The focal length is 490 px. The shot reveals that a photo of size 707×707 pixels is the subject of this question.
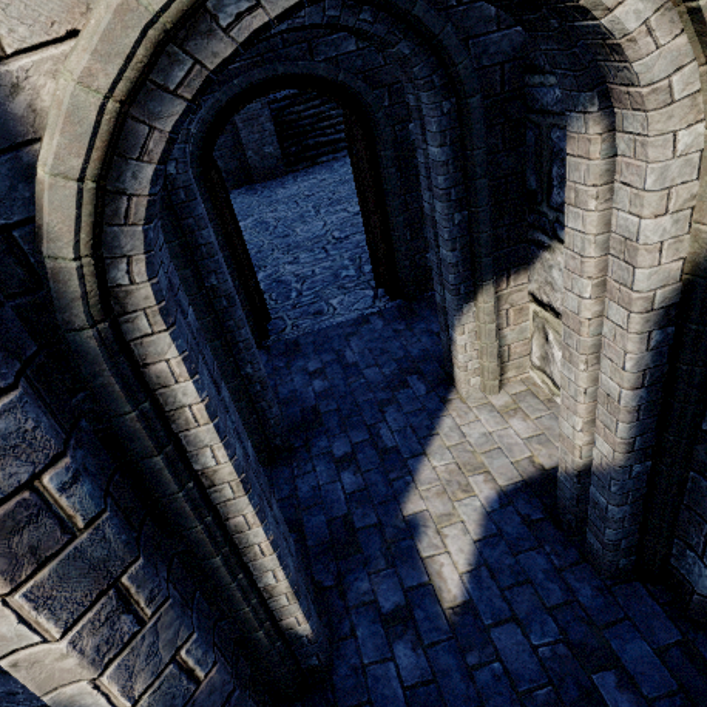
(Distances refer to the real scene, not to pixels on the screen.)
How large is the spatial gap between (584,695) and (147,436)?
251 centimetres

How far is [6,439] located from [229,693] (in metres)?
1.59

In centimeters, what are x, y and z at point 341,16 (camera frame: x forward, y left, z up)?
(303, 8, 198)

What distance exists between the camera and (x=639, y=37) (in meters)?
1.52

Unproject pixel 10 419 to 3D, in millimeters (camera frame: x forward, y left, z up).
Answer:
(1232, 900, -174)

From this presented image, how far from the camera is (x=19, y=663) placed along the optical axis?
1422mm

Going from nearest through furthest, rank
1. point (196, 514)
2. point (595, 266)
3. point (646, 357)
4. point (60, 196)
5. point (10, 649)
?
1. point (60, 196)
2. point (10, 649)
3. point (196, 514)
4. point (646, 357)
5. point (595, 266)

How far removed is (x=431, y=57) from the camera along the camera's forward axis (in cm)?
325

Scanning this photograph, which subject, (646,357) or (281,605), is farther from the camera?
(281,605)

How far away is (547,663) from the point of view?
263 cm

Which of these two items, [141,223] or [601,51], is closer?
[141,223]

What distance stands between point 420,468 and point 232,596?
2.17 metres

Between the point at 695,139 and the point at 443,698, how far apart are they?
9.00 ft

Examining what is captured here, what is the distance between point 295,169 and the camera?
1530 centimetres

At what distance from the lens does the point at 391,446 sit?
4.28 m

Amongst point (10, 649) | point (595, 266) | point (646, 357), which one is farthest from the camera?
point (595, 266)

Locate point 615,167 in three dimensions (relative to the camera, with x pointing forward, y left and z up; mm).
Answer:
(2086, -1039, 735)

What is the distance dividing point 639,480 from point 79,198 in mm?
2704

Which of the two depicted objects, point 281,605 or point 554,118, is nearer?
point 281,605

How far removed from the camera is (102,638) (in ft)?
5.01

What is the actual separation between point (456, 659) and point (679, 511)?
1.42 m

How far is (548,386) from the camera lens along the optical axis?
174 inches

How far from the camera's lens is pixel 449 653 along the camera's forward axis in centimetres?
276
